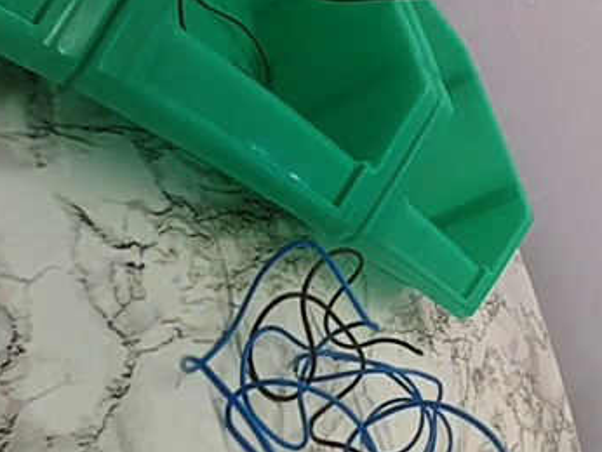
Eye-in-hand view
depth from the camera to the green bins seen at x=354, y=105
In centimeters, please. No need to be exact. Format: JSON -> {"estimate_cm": 23}
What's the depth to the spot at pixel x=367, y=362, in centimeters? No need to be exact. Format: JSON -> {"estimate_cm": 25}
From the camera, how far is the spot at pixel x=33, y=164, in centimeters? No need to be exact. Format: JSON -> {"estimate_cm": 15}
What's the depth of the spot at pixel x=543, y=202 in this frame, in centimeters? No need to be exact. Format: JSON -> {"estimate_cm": 68}
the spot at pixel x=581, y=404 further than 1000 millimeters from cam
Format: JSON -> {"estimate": false}
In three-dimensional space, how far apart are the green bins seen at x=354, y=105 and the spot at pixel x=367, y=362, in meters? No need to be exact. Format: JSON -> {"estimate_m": 0.11}
